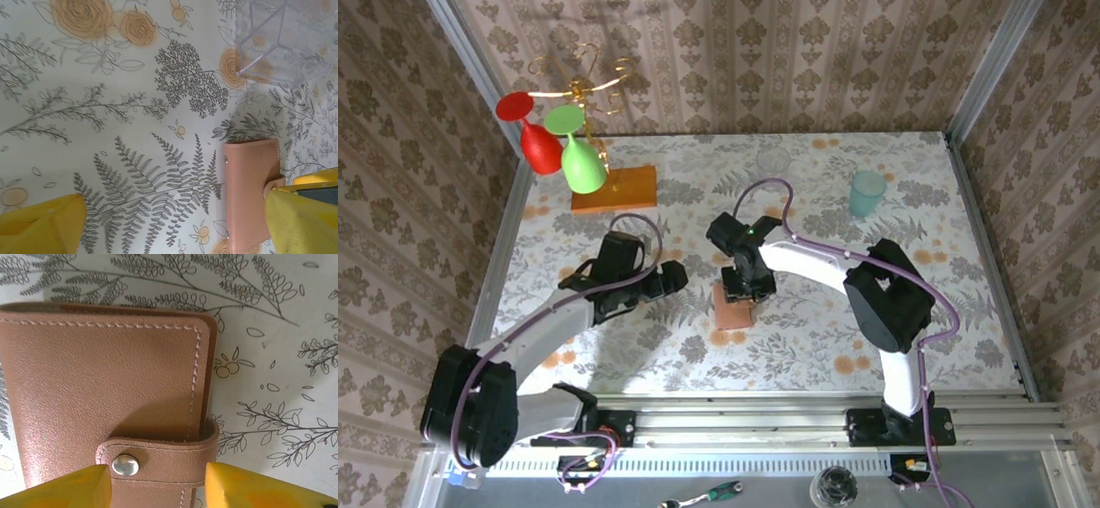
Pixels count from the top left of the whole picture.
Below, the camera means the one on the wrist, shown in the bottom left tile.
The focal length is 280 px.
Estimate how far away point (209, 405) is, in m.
0.11
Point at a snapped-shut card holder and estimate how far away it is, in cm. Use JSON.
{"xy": [96, 377], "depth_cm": 9.4}
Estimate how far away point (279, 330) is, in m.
0.10
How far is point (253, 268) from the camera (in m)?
0.09
